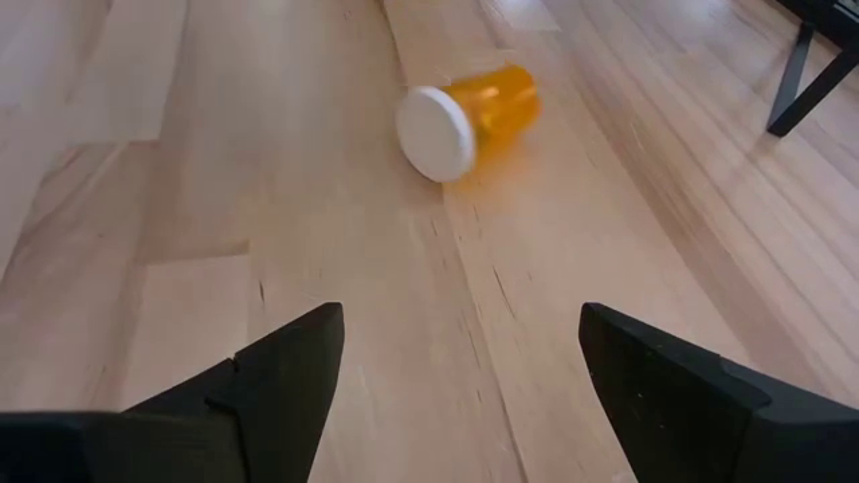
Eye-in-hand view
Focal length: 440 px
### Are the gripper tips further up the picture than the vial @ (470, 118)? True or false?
False

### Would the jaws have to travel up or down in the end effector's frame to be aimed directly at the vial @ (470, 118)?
Up

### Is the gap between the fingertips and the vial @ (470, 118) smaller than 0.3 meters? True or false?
True

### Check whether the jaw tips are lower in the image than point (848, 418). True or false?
False

